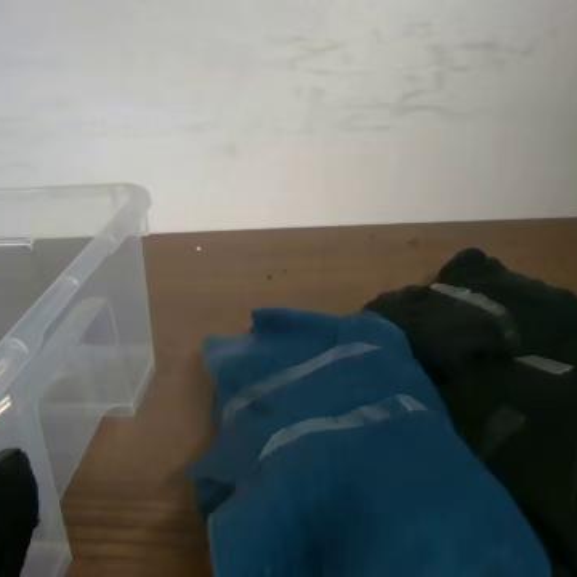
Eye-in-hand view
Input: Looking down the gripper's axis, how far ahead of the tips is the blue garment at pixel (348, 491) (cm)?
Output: 7.7
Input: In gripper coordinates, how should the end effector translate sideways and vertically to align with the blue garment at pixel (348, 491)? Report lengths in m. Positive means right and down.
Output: (0.025, 0.083)
